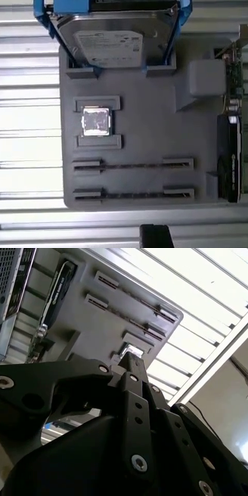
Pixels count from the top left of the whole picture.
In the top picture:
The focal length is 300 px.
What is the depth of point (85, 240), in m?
0.38
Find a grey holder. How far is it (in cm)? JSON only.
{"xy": [133, 109], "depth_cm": 37.0}
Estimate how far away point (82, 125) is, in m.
0.36
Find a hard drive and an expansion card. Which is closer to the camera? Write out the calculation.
Hard drive: pixel (110, 41), depth ≈ 27.4 cm
Expansion card: pixel (229, 162), depth ≈ 30.3 cm
Comparison: 27.4 < 30.3
Closer to the camera: hard drive
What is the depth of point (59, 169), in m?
0.38
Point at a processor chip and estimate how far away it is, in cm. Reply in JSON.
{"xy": [95, 119], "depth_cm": 35.9}
